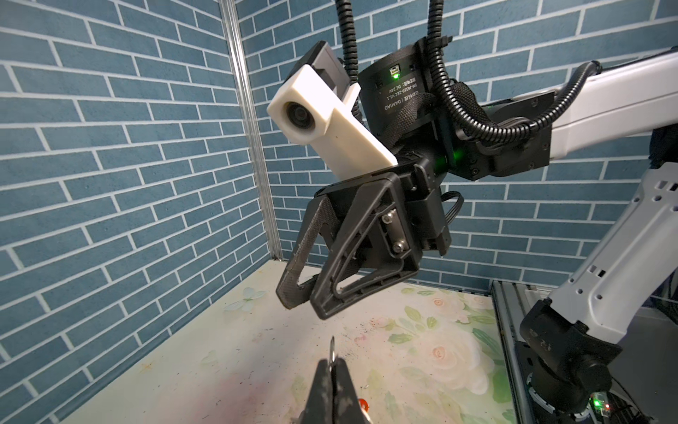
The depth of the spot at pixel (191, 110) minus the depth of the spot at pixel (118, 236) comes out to 122 millimetres.
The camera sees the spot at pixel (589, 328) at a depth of 283 millimetres.
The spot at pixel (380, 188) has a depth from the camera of 135 millimetres.
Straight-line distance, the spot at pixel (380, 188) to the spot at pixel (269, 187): 776 millimetres.
